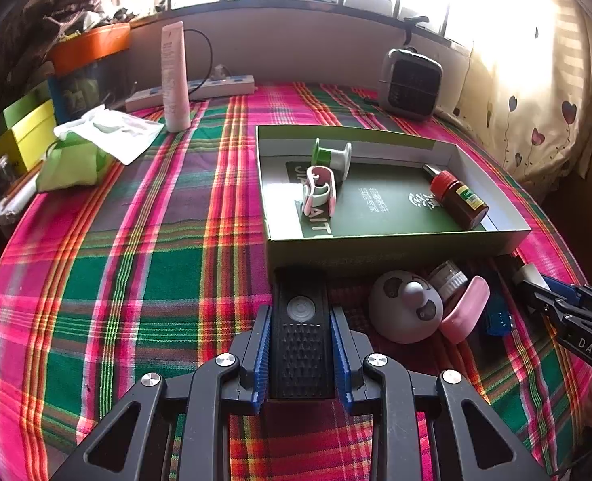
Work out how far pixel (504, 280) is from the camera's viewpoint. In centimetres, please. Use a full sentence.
Pixel (504, 280) has a depth from the camera of 15.8cm.
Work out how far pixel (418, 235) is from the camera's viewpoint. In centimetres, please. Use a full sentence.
Pixel (418, 235) has a depth from the camera of 12.7cm.
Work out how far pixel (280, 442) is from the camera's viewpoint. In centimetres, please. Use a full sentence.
Pixel (280, 442) has a depth from the camera of 8.5cm.
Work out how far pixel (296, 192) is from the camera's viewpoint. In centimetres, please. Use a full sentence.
Pixel (296, 192) has a depth from the camera of 19.7cm.
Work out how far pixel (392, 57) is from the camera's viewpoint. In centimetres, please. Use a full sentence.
Pixel (392, 57) has a depth from the camera of 32.8cm.
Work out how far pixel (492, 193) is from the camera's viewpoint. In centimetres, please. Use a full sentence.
Pixel (492, 193) has a depth from the camera of 20.3cm.
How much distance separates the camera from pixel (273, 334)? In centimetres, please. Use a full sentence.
The camera sees pixel (273, 334) at a depth of 10.2cm.
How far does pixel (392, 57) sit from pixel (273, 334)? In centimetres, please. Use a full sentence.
From pixel (273, 334) to pixel (392, 57) it is 46.5cm.
